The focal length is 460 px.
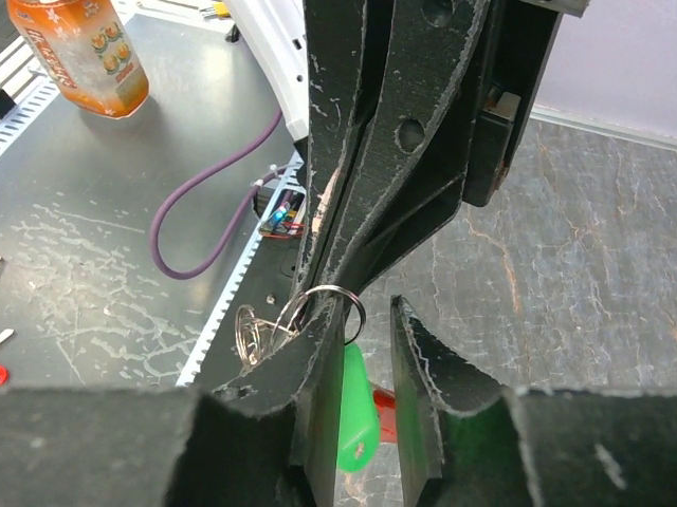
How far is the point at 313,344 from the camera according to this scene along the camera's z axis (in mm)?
102

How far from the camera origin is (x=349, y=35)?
11.8 centimetres

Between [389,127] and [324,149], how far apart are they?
0.073 ft

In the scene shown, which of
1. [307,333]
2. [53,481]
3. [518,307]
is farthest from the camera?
[518,307]

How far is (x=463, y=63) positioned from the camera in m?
0.106

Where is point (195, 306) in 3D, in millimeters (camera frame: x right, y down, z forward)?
(-143, 54, 473)

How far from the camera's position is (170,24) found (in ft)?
2.314

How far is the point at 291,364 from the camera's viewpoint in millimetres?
91

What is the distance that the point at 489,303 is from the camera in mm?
465

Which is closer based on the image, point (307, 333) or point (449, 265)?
point (307, 333)

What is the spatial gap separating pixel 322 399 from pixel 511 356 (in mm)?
400

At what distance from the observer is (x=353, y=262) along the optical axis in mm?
148

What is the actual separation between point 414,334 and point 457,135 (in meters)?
0.069

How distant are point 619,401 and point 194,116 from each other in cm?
64.0

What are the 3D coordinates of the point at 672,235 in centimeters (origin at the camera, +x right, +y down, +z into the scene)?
(38.7, -2.2, 49.9)

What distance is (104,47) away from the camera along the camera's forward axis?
0.525 m

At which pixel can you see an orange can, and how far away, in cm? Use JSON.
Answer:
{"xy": [86, 54], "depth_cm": 51.4}

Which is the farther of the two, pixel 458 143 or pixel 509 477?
pixel 458 143
